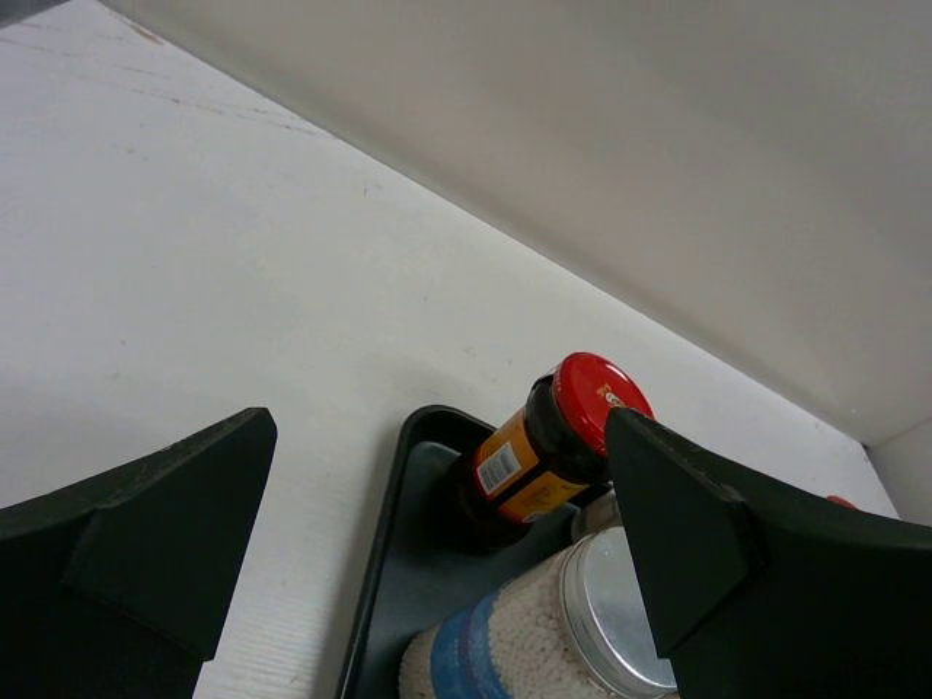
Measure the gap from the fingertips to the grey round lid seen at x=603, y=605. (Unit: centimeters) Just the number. 10.0
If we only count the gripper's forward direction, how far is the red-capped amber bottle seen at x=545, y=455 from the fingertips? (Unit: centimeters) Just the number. 6.9
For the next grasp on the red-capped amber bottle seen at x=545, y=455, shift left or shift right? right
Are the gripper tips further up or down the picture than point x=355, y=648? up
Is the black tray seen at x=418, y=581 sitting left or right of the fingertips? left
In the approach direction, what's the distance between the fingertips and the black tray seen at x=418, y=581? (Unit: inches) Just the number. 1.1
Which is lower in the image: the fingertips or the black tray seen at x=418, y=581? the black tray seen at x=418, y=581
